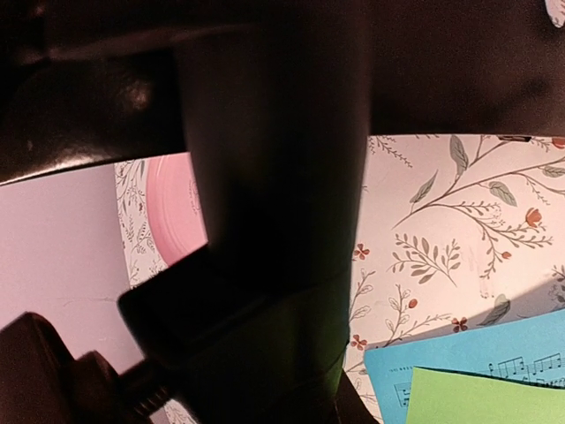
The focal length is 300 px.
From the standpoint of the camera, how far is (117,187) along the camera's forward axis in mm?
505

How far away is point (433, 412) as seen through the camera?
0.587 ft

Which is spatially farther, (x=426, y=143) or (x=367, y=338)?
(x=367, y=338)

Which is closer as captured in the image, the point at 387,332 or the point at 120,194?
the point at 387,332

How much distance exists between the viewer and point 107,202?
559 mm

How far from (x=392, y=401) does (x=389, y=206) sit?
161 mm

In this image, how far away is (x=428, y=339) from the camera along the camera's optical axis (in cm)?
18.5

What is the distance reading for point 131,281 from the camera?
0.478 metres

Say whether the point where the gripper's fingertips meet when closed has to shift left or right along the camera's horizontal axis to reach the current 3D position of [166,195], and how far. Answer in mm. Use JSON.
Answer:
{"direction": "left", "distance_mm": 155}

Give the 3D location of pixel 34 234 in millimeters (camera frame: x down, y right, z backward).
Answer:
(44, -459, -421)

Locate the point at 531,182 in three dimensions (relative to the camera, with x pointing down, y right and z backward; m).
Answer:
(-0.018, 0.157, -0.145)

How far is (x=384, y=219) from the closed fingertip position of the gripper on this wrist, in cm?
14.5

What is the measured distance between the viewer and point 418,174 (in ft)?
0.638

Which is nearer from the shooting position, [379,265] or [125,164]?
[379,265]

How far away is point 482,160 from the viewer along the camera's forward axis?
16.6 centimetres

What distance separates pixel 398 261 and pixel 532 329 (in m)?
0.108

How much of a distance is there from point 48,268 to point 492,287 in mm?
632

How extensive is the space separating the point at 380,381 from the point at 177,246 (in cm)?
27.5

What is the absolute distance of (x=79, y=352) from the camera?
425 mm

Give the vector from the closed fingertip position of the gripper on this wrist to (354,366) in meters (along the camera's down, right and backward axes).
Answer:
(0.078, 0.058, -0.132)

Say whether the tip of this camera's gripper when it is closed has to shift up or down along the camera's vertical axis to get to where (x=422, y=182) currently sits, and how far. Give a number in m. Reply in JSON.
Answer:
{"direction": "up", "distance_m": 0.072}

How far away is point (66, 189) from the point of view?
0.492m

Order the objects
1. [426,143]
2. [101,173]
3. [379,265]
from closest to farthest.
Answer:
1. [426,143]
2. [379,265]
3. [101,173]

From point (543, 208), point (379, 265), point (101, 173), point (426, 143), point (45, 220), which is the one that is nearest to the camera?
point (543, 208)

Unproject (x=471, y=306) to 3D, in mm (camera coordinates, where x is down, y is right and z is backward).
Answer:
(66, 128, -170)

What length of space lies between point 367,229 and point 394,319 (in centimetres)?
7.2
